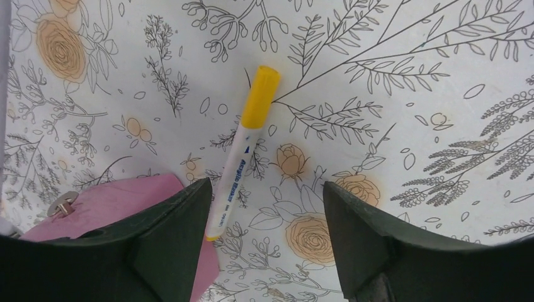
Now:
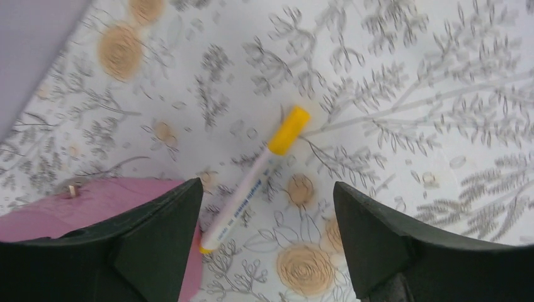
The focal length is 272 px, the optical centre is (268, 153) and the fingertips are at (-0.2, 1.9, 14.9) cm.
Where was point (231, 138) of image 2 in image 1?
[203, 118]
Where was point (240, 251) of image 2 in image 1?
[247, 232]
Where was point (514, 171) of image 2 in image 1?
out of view
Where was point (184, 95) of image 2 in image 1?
[140, 82]
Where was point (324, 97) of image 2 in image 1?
[291, 46]
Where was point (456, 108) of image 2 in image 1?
[464, 20]
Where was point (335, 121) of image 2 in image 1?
[310, 73]
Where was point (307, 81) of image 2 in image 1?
[266, 31]
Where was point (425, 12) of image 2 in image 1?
out of view
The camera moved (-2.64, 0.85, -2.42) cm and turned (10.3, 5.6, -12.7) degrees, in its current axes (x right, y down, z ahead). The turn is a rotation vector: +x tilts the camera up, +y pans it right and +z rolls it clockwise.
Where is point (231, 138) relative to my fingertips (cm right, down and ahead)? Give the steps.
In image 1: (203, 118)
Lens distortion: small
Without the rotation = (203, 118) rotated by (-10.3, -5.6, 12.7) degrees = (179, 150)
Disparity in x = 179 − 231 = -52 px
Pixels from centre = 179 − 268 = -89 px
Depth = (focal length × move right − pixels from centre × move ahead) ÷ disparity = (272 × (-2.64) − (-89) × (-2.42)) ÷ (-52) = (-718.08 − 215.38) ÷ (-52) = -933.46 ÷ (-52) = 18.0 cm
Right of the camera = (x − centre x) × depth ÷ focal length = (231 − 268) × 18.0 ÷ 272 = -2.4 cm
Down from the camera = (y − centre y) × depth ÷ focal length = (138 − 153) × 18.0 ÷ 272 = -1.0 cm
From the fingertips = (right, down, depth) − fingertips = (-2.4, -1.0, 18.0) − (-0.2, 1.9, 14.9) = (-2.2, -2.9, 3.1) cm
Is that point where the fingertips would close? no
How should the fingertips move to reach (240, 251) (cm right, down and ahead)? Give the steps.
In image 1: (247, 232)
Lens distortion: small
Without the rotation = (247, 232) rotated by (-10.3, -5.6, 12.7) degrees = (193, 280)
Disparity in x = 193 − 240 = -47 px
Pixels from centre = 193 − 268 = -75 px
Depth = (focal length × move right − pixels from centre × move ahead) ÷ disparity = (272 × (-2.64) − (-75) × (-2.42)) ÷ (-47) = (-718.08 − 181.5) ÷ (-47) = -899.58 ÷ (-47) = 19.1 cm
Right of the camera = (x − centre x) × depth ÷ focal length = (240 − 268) × 19.1 ÷ 272 = -2.0 cm
Down from the camera = (y − centre y) × depth ÷ focal length = (251 − 153) × 19.1 ÷ 272 = 6.9 cm
From the fingertips = (right, down, depth) − fingertips = (-2.0, 6.9, 19.1) − (-0.2, 1.9, 14.9) = (-1.8, 5.0, 4.2) cm
Is that point where the fingertips would close? no
